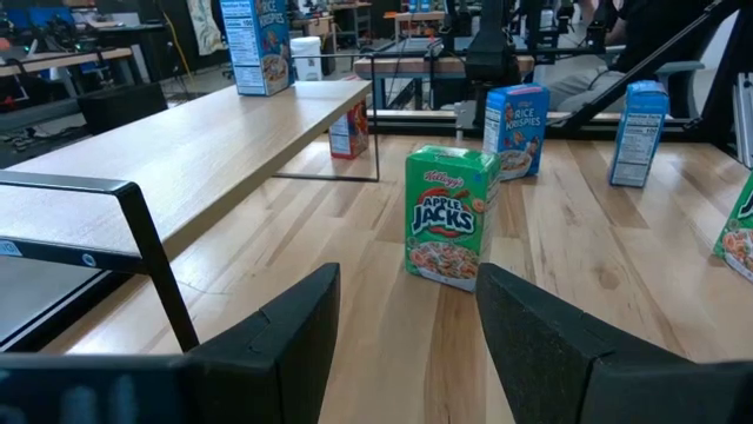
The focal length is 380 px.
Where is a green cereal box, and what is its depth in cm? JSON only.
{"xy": [451, 174], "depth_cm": 30.7}
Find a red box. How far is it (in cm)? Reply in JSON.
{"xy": [348, 130], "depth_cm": 64.0}
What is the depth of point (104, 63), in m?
3.32
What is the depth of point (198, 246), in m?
0.45
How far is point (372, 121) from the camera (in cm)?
79.4
